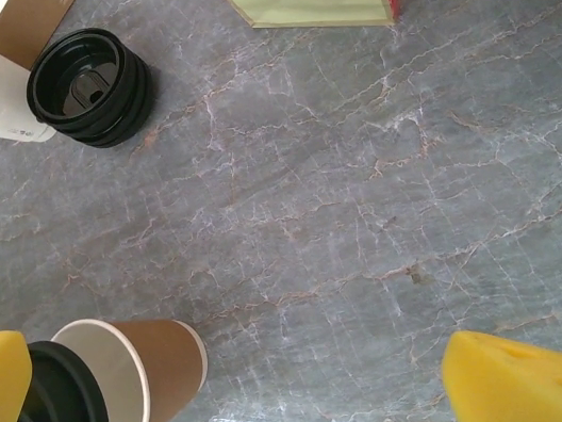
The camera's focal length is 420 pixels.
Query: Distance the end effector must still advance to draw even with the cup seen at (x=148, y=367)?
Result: 10.4 cm
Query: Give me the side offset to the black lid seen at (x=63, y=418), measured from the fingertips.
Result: Left by 8.1 cm
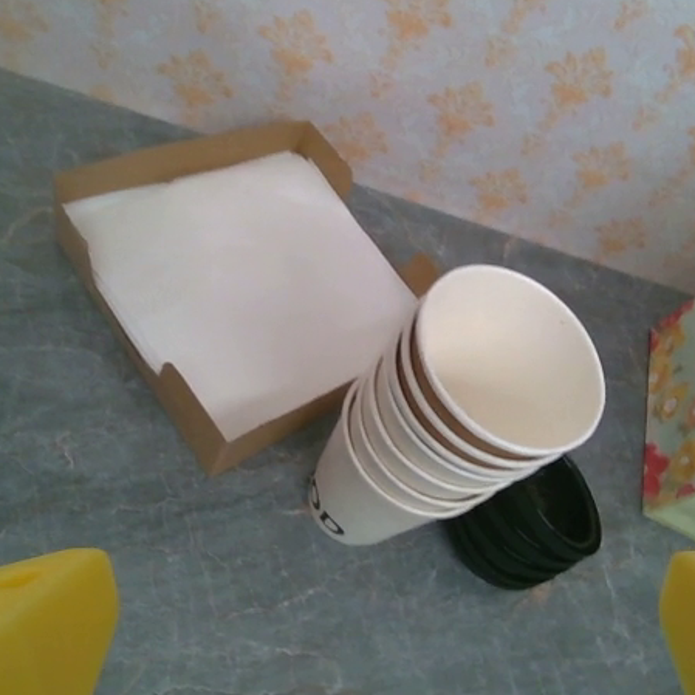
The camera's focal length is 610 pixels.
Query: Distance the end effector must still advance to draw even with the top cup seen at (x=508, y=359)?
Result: 18.4 cm
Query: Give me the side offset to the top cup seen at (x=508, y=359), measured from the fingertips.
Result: Right by 5.6 cm
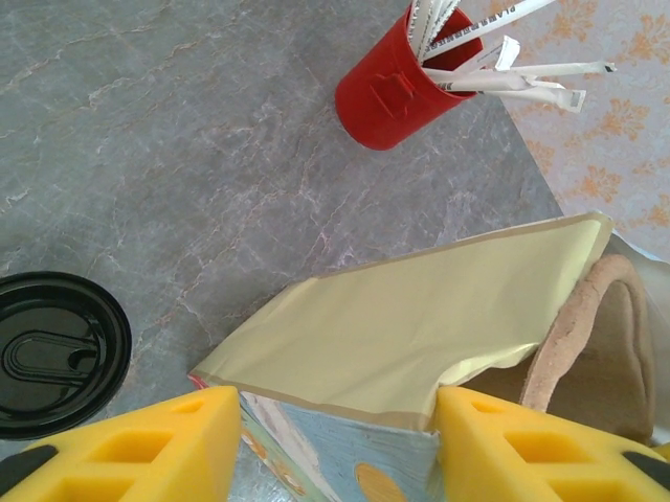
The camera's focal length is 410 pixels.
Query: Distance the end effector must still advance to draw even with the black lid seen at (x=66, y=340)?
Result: 12.3 cm
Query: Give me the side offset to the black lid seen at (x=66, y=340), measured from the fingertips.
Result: Left by 15.9 cm
